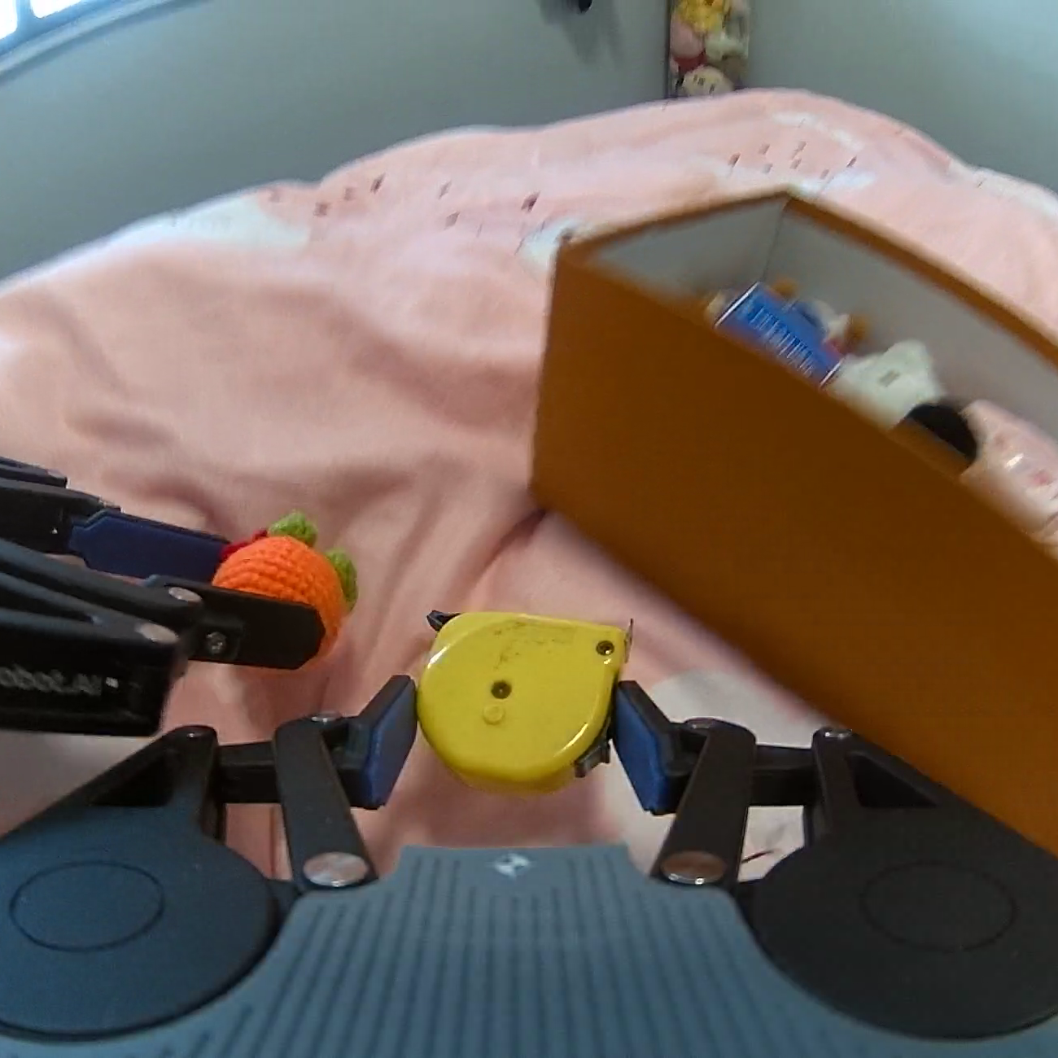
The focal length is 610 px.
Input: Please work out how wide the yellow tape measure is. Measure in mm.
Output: 43 mm.
